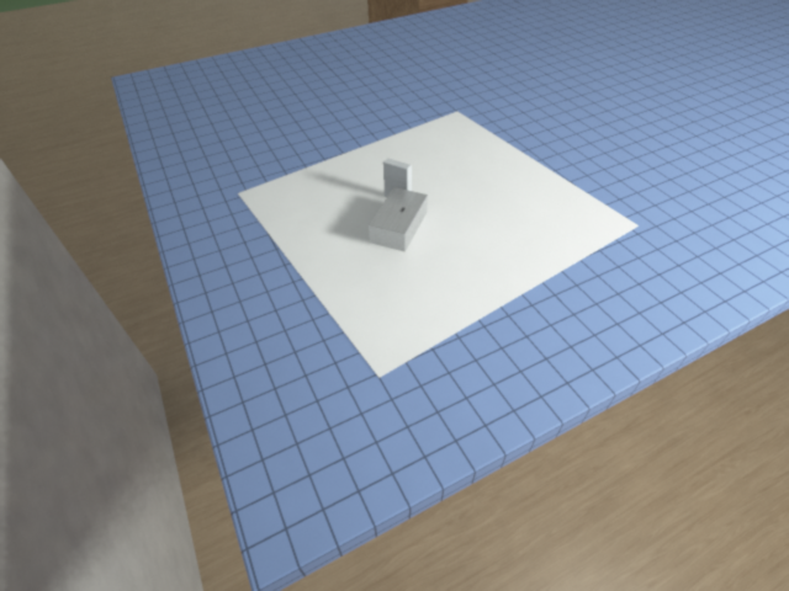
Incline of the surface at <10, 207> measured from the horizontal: 90°
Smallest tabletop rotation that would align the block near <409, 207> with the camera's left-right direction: 68°
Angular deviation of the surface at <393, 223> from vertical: 89°
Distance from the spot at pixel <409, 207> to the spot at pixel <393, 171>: 2 inches
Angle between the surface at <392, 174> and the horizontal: 90°
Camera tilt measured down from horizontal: 49°
